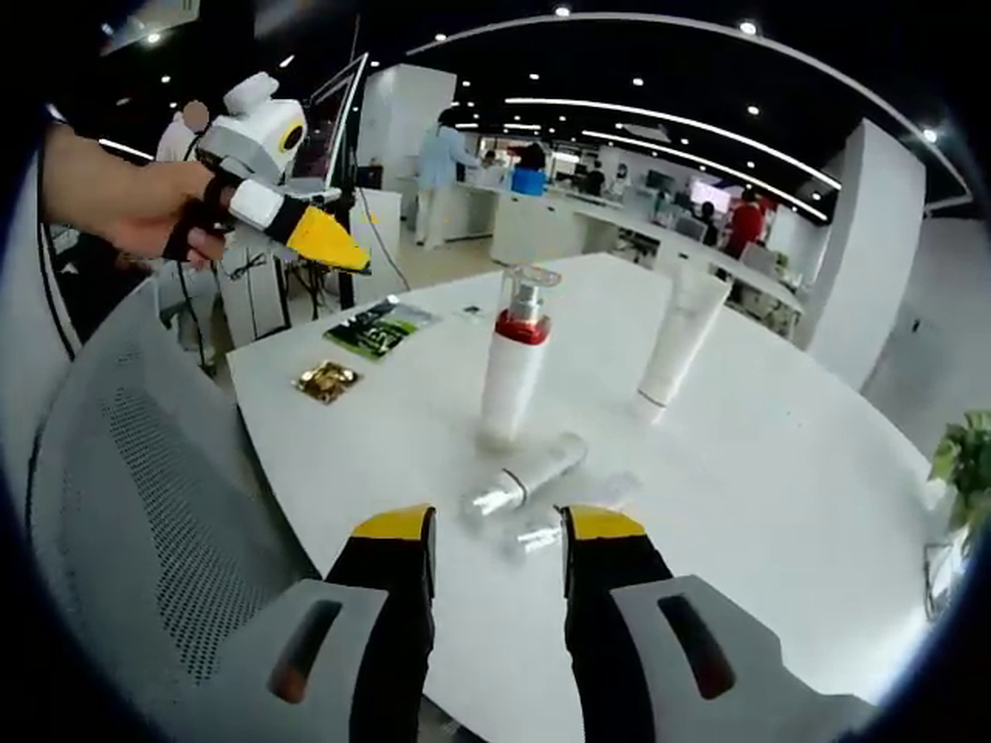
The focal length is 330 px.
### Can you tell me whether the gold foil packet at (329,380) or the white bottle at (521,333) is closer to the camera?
The white bottle

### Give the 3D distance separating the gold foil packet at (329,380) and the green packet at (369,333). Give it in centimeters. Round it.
About 11 centimeters

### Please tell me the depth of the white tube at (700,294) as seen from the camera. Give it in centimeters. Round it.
About 27 centimeters

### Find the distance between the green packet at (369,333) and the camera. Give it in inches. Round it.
About 17 inches

